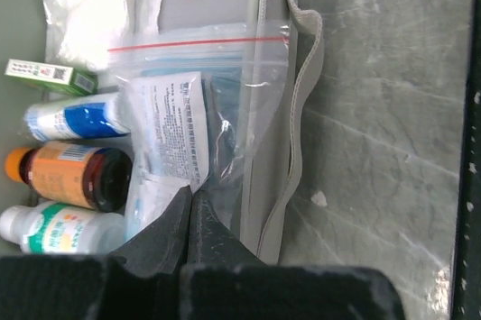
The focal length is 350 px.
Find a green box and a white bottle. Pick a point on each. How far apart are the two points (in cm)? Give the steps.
Green box: pixel (64, 79), depth ≈ 25.2 cm
White bottle: pixel (52, 226), depth ≈ 23.8 cm
Difference across the image ≈ 10.3 cm
Depth difference = 25.2 - 23.8 = 1.4 cm
Straight-line distance = sqrt(difference across the image^2 + depth difference^2) = sqrt(10.3^2 + 1.4^2) = 10.4 cm
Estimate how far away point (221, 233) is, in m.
0.10
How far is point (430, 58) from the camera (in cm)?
20.1
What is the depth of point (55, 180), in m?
0.24
